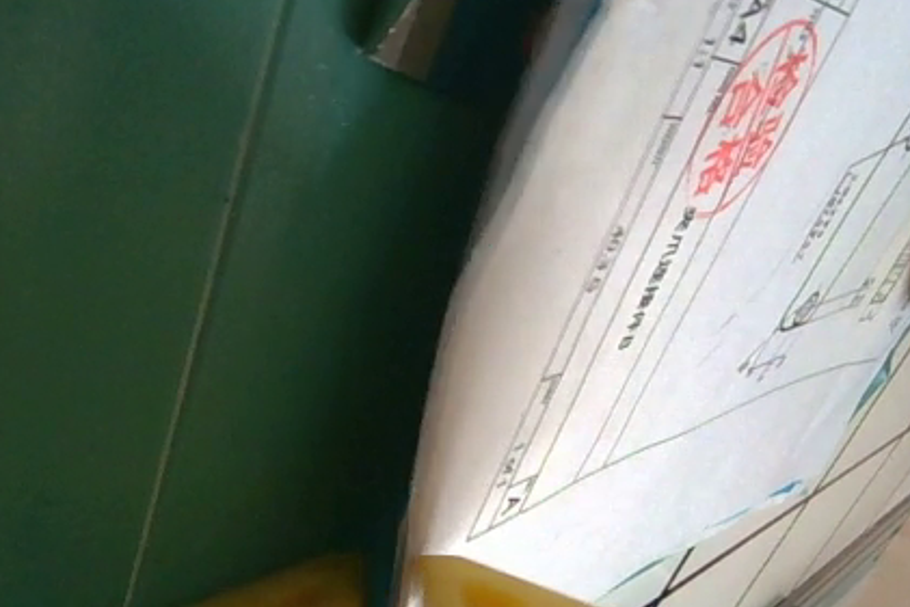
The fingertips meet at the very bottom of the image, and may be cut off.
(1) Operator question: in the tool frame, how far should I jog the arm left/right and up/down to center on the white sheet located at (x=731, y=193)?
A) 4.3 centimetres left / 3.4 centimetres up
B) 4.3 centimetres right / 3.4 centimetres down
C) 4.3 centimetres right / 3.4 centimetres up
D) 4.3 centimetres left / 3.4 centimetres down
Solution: C
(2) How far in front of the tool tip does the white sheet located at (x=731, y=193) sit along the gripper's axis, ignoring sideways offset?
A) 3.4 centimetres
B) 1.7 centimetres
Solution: A
